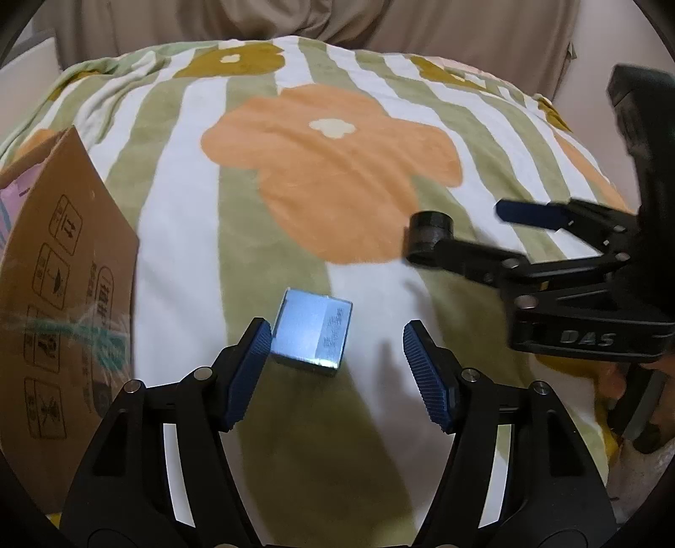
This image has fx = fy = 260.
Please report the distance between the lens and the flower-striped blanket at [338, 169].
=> around 20.8 cm
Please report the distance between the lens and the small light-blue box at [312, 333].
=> around 12.2 cm
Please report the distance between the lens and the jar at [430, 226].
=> around 17.4 cm
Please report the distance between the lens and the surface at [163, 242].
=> around 15.2 cm
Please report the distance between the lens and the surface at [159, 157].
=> around 20.5 cm
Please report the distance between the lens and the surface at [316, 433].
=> around 10.9 cm
